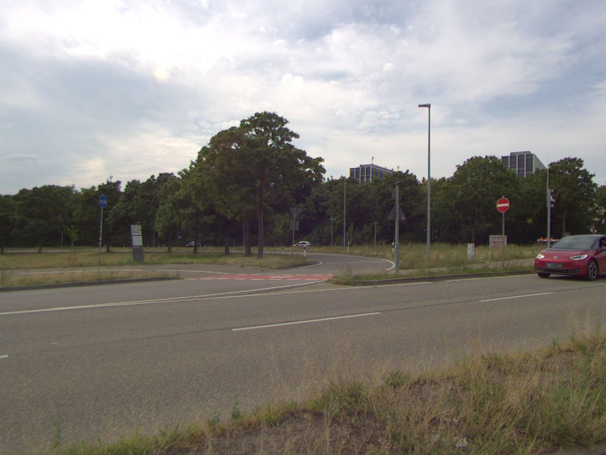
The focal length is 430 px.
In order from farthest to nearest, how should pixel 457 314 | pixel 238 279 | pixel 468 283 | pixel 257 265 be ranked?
pixel 257 265
pixel 238 279
pixel 468 283
pixel 457 314

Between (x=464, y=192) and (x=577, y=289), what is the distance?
48803 mm

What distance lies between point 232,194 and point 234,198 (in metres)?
0.32

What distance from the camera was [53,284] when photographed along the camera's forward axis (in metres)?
13.4

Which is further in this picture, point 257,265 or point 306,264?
point 306,264

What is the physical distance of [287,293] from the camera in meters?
10.7

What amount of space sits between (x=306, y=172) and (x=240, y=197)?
5.63 m

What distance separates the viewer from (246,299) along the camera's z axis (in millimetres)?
9865

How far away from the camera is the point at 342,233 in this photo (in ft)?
250

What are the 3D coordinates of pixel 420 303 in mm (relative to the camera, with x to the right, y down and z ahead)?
(2433, 1519, 8872)

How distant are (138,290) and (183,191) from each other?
39.7 m

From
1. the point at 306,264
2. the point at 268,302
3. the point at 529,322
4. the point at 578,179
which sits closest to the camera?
the point at 529,322

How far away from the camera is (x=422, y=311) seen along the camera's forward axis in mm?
8141

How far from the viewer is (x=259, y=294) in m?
10.6

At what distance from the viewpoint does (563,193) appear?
5513 cm

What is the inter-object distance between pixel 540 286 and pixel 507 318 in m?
5.45

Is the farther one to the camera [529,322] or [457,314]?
[457,314]

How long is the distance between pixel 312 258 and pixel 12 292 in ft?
72.3

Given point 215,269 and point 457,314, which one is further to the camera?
point 215,269

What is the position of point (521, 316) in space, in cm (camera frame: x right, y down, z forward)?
(387, 151, 761)

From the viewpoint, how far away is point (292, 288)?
11.7m

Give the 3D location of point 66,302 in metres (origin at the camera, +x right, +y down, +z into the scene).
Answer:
(-5.22, 1.60, 9.36)

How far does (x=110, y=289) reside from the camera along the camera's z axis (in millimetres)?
11977
